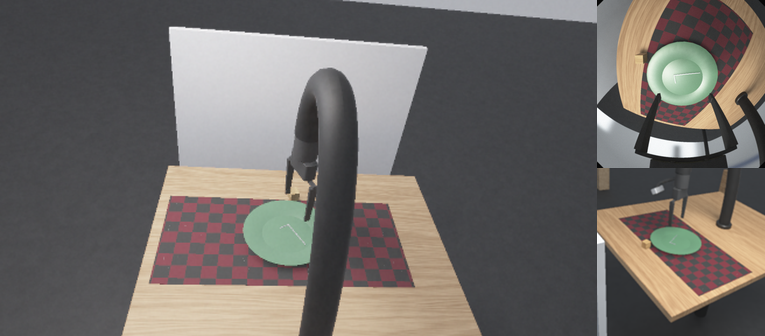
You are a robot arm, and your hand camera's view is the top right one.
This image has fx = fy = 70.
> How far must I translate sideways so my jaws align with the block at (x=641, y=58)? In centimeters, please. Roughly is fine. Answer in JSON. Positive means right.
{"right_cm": -12}
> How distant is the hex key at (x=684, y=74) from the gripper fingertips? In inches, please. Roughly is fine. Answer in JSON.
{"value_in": 4}
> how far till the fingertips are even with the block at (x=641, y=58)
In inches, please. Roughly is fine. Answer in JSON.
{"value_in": 3}
